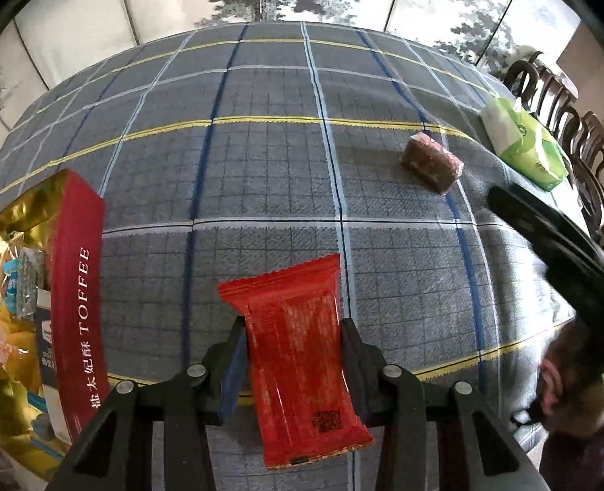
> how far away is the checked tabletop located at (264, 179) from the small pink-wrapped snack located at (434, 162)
14.0 cm
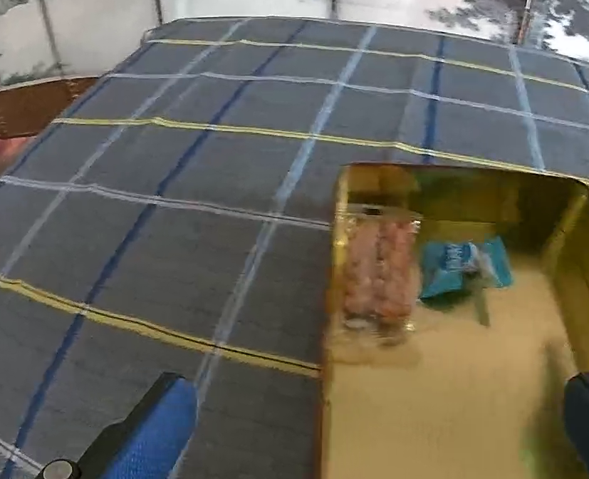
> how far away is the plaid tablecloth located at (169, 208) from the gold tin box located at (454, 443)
26.4 cm
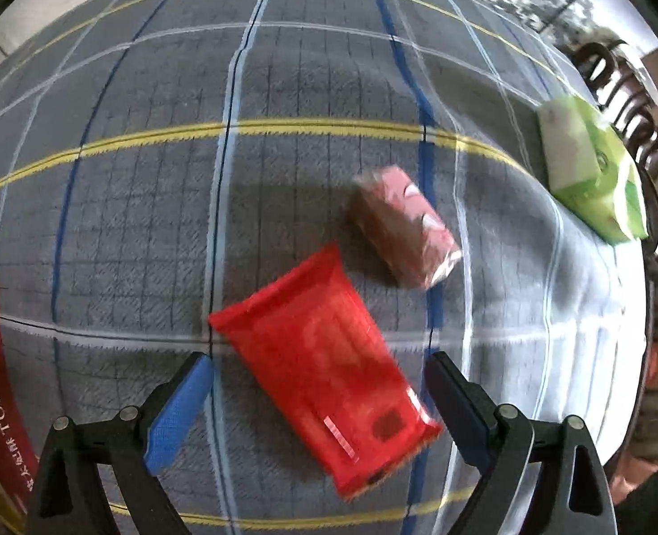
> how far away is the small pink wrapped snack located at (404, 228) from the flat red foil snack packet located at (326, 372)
6.3 cm
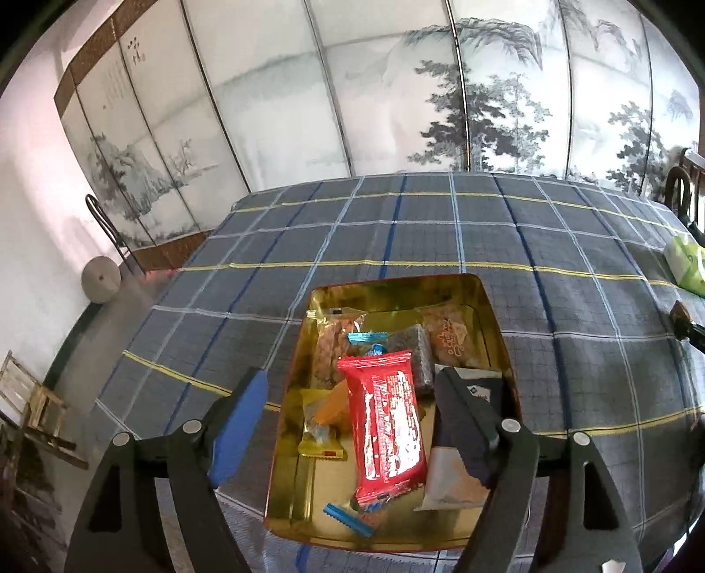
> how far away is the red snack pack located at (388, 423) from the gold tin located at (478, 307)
15.7 cm
